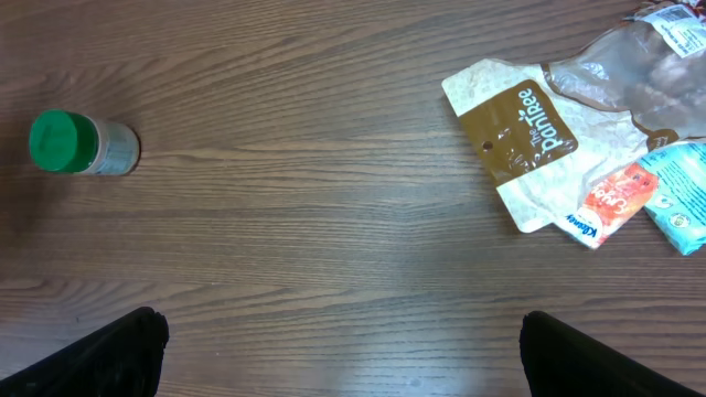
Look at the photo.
With left and right reversed by mistake, which of the packet located at (675,207) or the jar would be picked as 'the one on the left'?
Answer:
the packet
Trimming the image from the top edge downward, which of the packet located at (675,207) or the jar stays visible longer?
Answer:
the packet
If this photo were printed on thin paper and viewed through the back against a light, would the packet located at (675,207) appear to the left or right of the jar?
Answer:
left
Reading the picture upward from its lower edge, which comes last, the packet located at (675,207) or the jar?
Answer:
the jar
